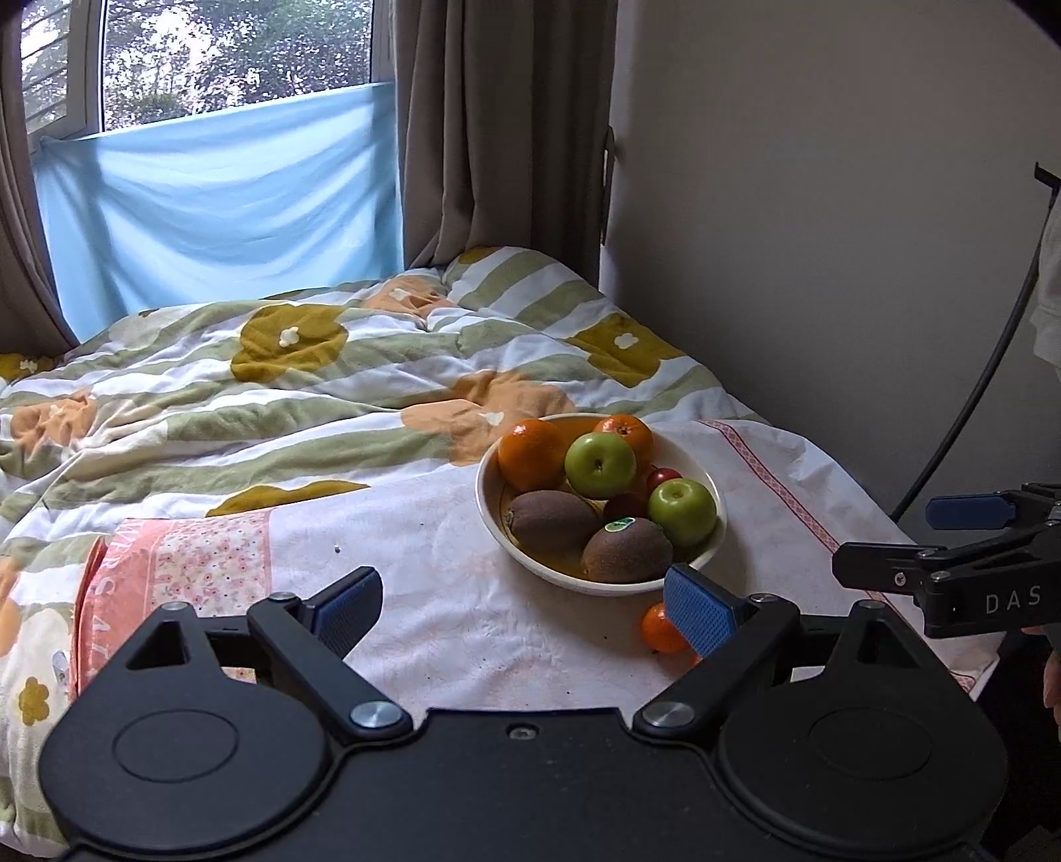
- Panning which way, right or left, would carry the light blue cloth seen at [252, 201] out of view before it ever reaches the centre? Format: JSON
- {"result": "right"}
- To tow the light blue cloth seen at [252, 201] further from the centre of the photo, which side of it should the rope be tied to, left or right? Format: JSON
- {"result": "left"}
